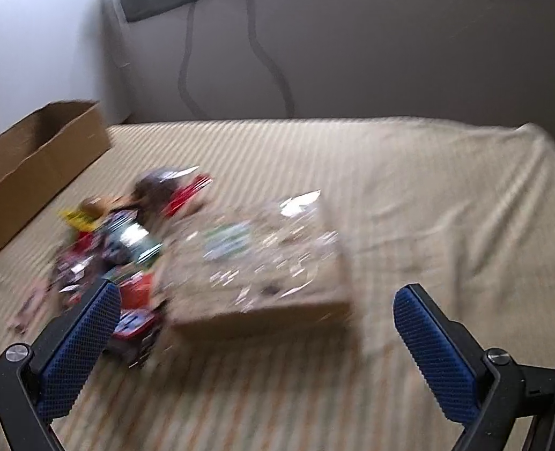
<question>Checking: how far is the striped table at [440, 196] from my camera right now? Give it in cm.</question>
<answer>The photo places the striped table at [440, 196] at a depth of 25.1 centimeters.</answer>
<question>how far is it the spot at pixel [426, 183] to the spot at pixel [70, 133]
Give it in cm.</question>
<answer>The spot at pixel [426, 183] and the spot at pixel [70, 133] sit about 37.1 centimeters from each other.</answer>
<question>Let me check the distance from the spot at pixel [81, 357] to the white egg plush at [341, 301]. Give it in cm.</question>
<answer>I can't find the white egg plush in this picture.</answer>
